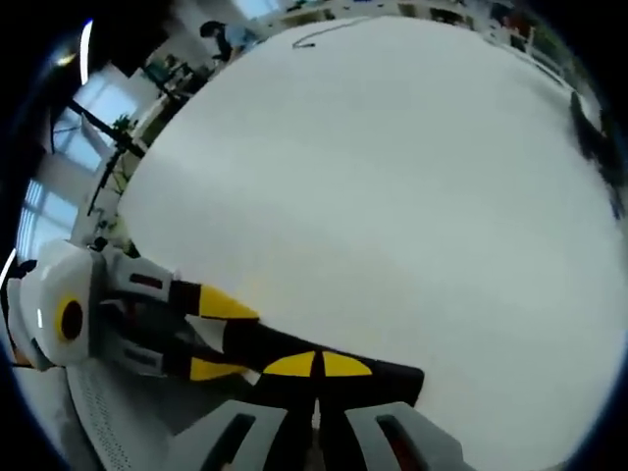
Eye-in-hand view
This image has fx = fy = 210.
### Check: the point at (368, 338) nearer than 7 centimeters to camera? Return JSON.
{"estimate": false}

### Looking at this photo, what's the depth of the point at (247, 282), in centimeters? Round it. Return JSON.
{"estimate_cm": 18}

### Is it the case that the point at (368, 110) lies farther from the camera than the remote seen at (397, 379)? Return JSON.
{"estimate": true}

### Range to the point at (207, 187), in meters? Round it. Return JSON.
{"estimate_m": 0.24}

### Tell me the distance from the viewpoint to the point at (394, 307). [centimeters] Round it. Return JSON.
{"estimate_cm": 13}

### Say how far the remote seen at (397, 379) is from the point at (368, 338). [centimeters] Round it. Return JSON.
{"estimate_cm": 4}

